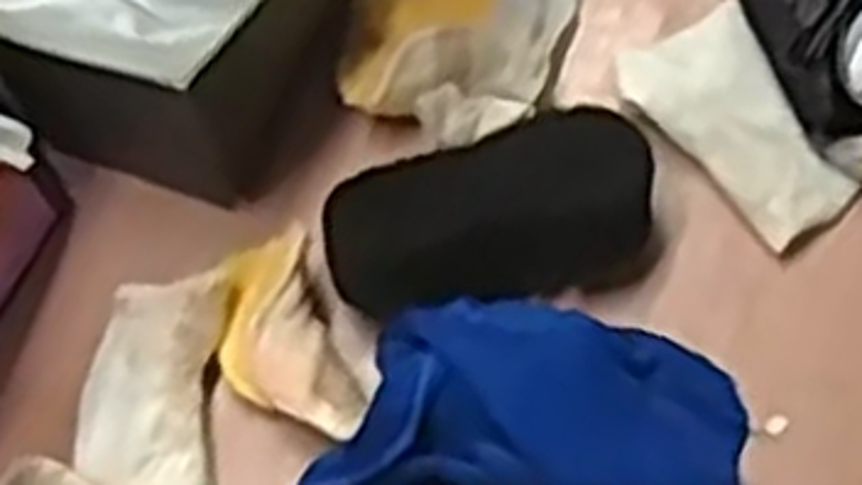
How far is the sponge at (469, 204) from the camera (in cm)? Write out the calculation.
Opposite edges: (320, 238), (654, 186)
True size ≈ 13.3 cm
Size in pixels = √((654 − 320)² + (238 − 186)²) = 338 px
Focal length ≈ 1750 px
Distance = focal length × true size ÷ size in pixels = 1750 × 13.3 ÷ 338 = 68.9 cm
